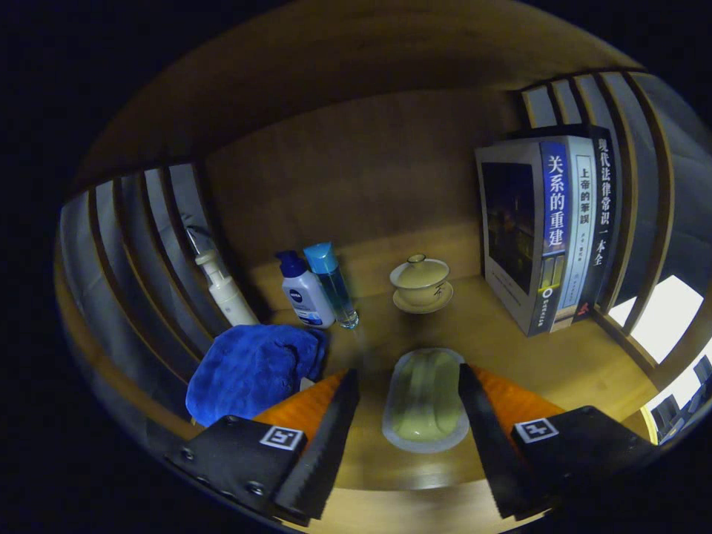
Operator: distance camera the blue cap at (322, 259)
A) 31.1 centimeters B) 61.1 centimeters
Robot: A)
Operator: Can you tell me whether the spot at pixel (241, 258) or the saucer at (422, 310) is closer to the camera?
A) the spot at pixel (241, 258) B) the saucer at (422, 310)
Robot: B)
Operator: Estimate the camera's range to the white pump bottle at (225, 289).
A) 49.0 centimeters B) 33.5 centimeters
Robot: B)
